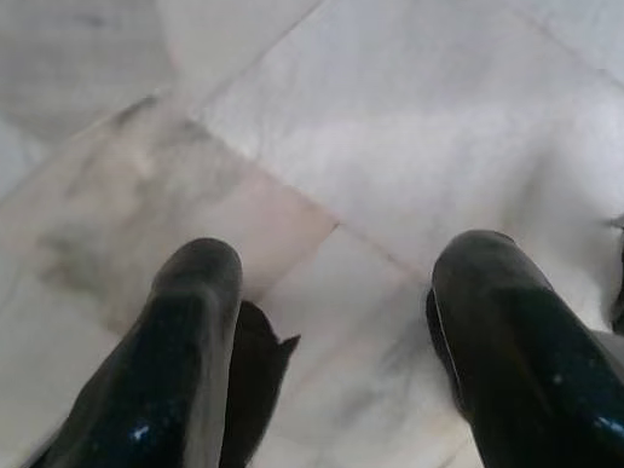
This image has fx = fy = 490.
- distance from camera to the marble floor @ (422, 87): 576 mm
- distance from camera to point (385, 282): 590 mm
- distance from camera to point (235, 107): 587 mm
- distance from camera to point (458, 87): 573 mm
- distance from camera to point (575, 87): 565 mm
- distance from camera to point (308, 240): 591 mm
